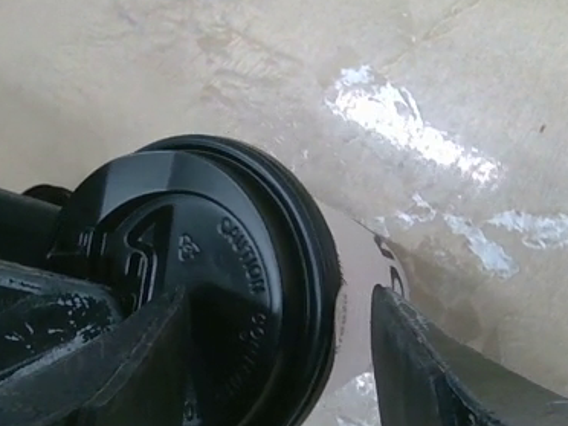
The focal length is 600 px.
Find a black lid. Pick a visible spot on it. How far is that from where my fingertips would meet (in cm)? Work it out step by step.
Where the fingertips would meet: at (282, 300), depth ≈ 14.9 cm
Black lid: at (203, 214), depth ≈ 14.5 cm
Forward = object depth - fingertip depth = 14.5 - 14.9 = -0.4 cm
Right of the fingertips ≈ -1.9 cm
Down from the fingertips ≈ -2.1 cm
Total distance = √(forward² + right² + down²) = √((-0.4)² + (-1.9)² + (-2.1)²) = 2.9 cm
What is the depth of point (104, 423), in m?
0.076
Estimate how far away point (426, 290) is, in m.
0.238
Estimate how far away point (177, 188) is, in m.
0.148
